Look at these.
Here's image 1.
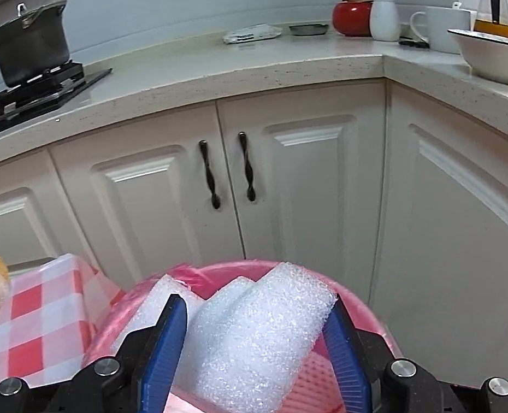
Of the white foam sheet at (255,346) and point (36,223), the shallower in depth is the white foam sheet at (255,346).
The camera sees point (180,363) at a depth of 0.111m.
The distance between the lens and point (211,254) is 0.664m.
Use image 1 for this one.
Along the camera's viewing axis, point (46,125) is 0.443m out.
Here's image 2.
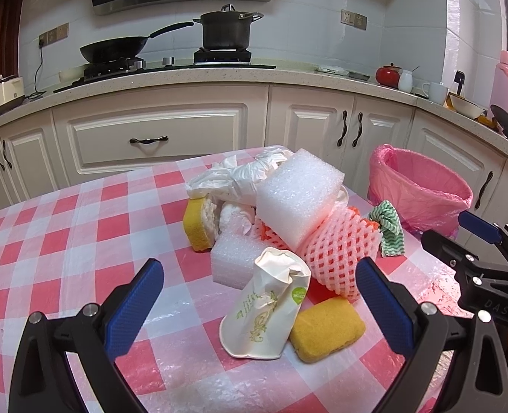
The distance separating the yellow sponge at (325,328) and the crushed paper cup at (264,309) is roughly 0.061m.
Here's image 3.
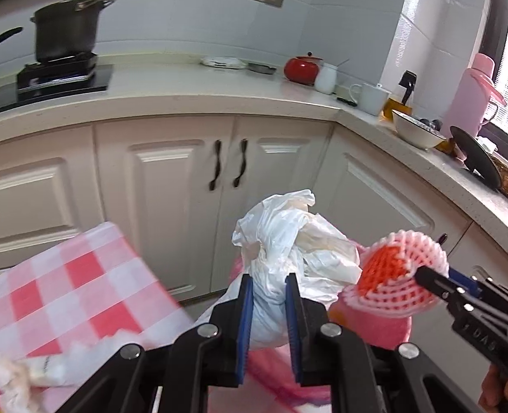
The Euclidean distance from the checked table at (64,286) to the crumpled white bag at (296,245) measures 0.347m.
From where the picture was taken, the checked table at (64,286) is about 0.281m away.
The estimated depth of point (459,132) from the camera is 0.493m.
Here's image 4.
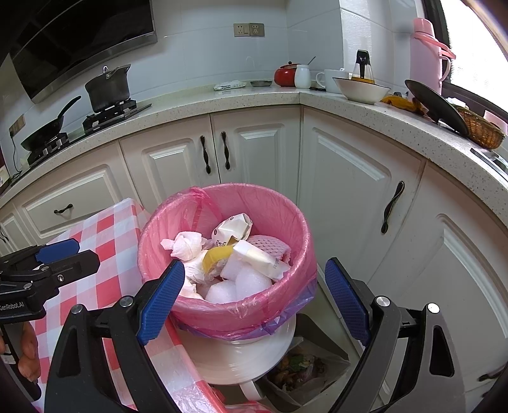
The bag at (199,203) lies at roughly 0.345m from the camera.
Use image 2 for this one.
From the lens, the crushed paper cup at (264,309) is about 0.168m away.
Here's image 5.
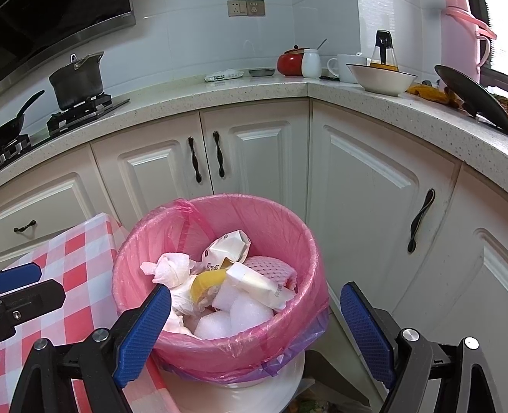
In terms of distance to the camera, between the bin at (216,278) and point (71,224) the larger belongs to point (71,224).
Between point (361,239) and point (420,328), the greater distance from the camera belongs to point (361,239).
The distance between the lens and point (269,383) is 0.292m.
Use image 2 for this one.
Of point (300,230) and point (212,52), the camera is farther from point (212,52).
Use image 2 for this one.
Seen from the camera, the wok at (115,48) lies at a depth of 0.601m.
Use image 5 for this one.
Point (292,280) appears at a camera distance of 0.304m.
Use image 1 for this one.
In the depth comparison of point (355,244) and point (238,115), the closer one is point (238,115).
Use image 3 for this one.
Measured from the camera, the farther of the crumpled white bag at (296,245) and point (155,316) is point (155,316).
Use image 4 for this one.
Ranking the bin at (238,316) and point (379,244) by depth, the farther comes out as point (379,244).
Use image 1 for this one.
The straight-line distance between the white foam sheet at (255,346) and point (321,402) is 0.199m.
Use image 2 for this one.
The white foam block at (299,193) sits 0.184m from the camera.
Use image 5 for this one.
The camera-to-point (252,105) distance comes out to 0.562m.
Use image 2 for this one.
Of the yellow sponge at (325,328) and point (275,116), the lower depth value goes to the yellow sponge at (325,328).
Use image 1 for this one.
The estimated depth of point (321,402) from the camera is 0.244m.
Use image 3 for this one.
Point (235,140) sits 0.565m from the camera.
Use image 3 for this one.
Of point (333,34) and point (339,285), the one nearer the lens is point (339,285).
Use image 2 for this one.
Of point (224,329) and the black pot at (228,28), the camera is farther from the black pot at (228,28).
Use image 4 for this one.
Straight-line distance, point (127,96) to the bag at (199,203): 0.689m.
